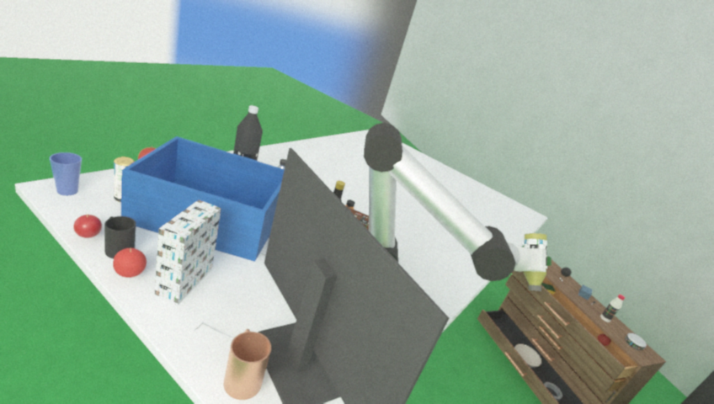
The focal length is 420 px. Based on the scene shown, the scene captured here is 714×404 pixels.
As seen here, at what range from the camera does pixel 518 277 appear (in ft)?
8.054

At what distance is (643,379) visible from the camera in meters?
2.013

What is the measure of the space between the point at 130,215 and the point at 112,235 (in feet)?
0.535

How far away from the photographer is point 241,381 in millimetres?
802

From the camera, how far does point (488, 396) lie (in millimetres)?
2142

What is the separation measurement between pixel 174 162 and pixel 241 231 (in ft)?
1.425

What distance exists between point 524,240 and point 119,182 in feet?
3.799

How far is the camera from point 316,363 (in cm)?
94.4

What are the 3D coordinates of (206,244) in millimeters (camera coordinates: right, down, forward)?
(-372, 105, 1030)

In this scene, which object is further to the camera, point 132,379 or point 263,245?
point 132,379

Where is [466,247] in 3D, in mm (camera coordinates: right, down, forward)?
(241, 101, 918)

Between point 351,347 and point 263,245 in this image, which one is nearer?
point 351,347

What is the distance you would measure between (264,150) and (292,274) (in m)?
1.061

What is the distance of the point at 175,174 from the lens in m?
1.435

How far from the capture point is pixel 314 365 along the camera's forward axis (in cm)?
93.6

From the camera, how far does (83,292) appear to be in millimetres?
2008

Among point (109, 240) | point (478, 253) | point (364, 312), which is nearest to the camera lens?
point (364, 312)

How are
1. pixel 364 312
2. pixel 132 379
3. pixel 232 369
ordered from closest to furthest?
pixel 364 312, pixel 232 369, pixel 132 379

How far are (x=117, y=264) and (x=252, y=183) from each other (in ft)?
1.729

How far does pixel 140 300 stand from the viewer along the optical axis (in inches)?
38.23

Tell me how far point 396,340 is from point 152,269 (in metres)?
0.715

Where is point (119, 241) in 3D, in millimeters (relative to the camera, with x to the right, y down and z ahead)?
(-595, 100, 1040)

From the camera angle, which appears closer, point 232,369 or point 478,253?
point 232,369
